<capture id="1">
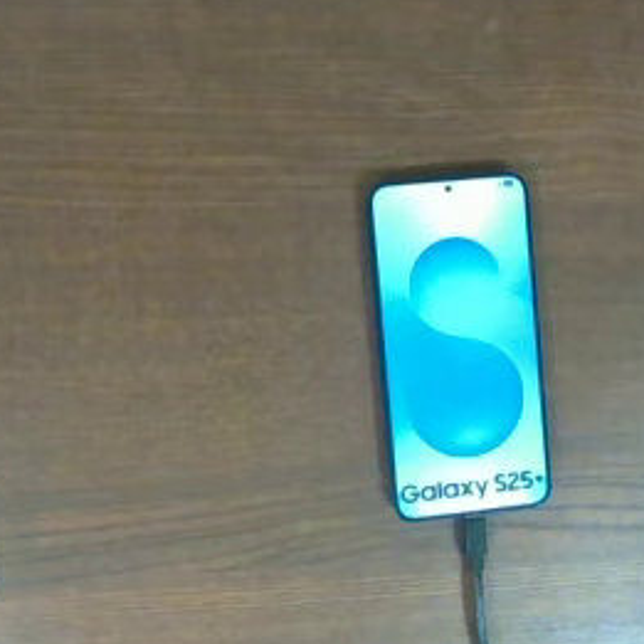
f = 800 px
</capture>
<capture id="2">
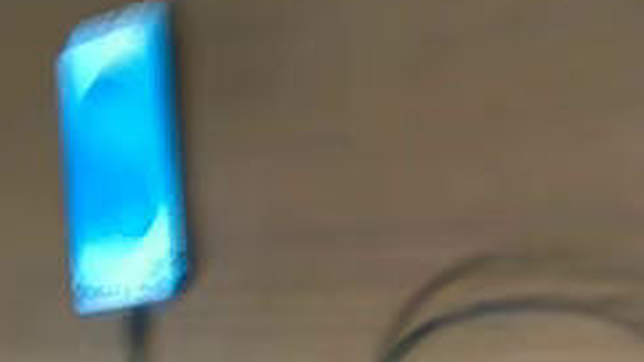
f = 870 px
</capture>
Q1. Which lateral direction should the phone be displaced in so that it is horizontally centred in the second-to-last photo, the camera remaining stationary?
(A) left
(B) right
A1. A

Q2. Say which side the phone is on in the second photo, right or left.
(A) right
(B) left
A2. B

